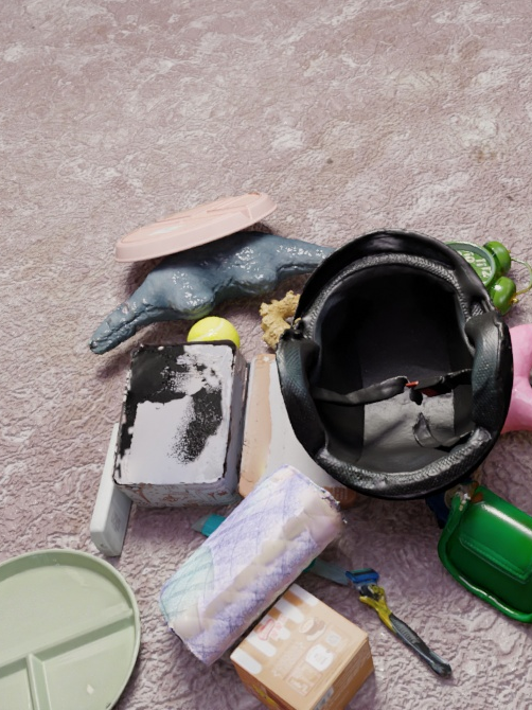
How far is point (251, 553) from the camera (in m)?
0.921
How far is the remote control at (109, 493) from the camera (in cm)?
108.8
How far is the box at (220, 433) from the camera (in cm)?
109.1
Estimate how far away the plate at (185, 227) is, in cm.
131.0
